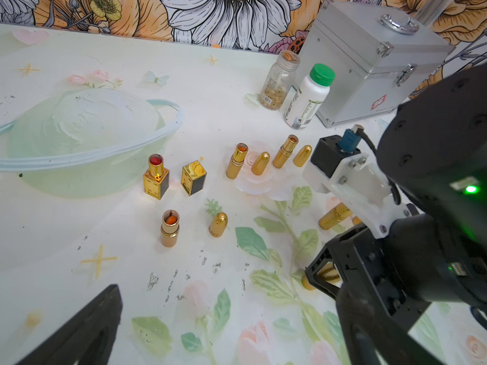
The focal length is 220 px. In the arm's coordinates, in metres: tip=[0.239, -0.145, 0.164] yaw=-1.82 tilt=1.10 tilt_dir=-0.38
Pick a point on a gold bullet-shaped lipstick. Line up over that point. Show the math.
Gold bullet-shaped lipstick: pixel (289, 144)
Spot straight below the gripper: (195, 321)
Error right in the image ≈ 0.118 m
Error up in the image ≈ 0.210 m
Image right, in the arm's axes = (cos(yaw), sin(yaw)) = (cos(-1.82), sin(-1.82)) = (-0.247, -0.969)
Image up, in the arm's axes = (-sin(yaw), cos(yaw)) = (0.969, -0.247)
Move = error right × image right + error up × image up = 0.118 × (-0.247, -0.969) + 0.210 × (0.969, -0.247) = (0.174, -0.166) m
Target = tip + move = (0.239, -0.145) + (0.174, -0.166) = (0.413, -0.311) m
Distance to move = √(0.174² + (-0.166)²) = 0.240 m
Lined up before moving (within 0.02 m)? 0.240 ≥ 0.02, so no
